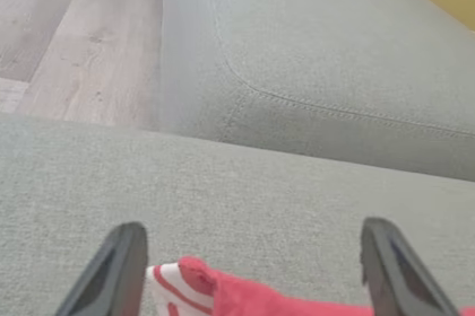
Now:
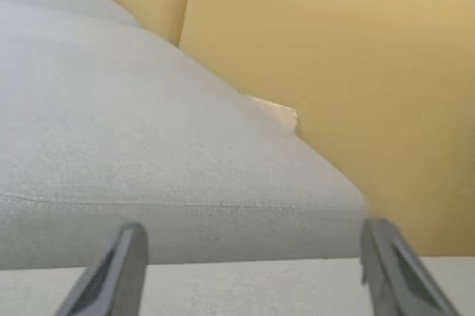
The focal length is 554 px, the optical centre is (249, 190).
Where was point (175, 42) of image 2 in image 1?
out of view
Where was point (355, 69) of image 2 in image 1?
out of view
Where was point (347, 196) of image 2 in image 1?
out of view
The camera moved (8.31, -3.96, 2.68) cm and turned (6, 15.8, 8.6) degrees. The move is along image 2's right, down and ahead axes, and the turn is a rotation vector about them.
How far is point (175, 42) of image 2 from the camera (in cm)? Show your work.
In image 1: out of view, so can't triangulate
Depth by eye: about 168.2 cm
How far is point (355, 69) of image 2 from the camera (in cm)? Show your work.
In image 1: out of view, so can't triangulate
Depth by eye: about 92.2 cm
